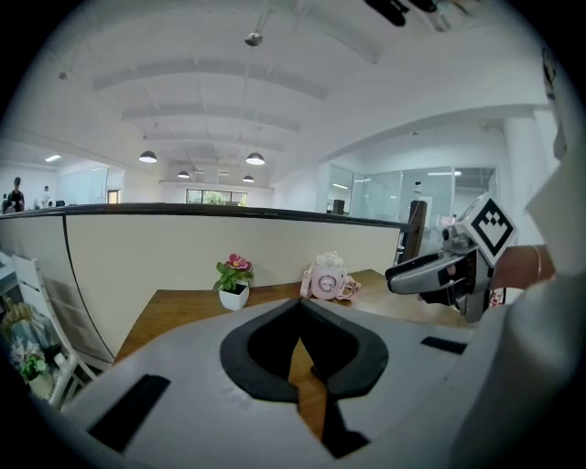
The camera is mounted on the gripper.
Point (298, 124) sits 309 cm from the camera.
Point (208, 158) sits 425 cm from the camera.
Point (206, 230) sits 38 cm from the camera.
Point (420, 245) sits 112 cm from the camera.
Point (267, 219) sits 46 cm from the camera.
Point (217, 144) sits 365 cm from the camera.
